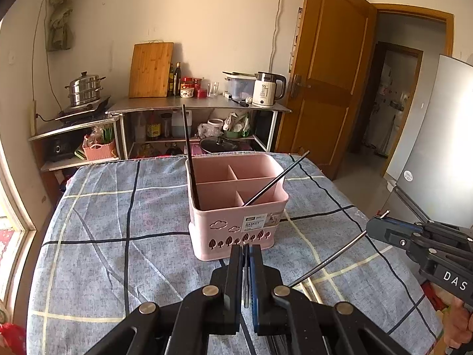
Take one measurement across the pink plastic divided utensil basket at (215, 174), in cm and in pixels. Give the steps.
True span ≈ 14.5 cm
Edge pixels: (189, 208), (285, 204)
Apparent span = sqrt((285 - 189)^2 + (208 - 204)^2) = 96 px
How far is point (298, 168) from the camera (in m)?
0.642
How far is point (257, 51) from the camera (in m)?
1.374
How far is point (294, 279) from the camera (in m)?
0.321
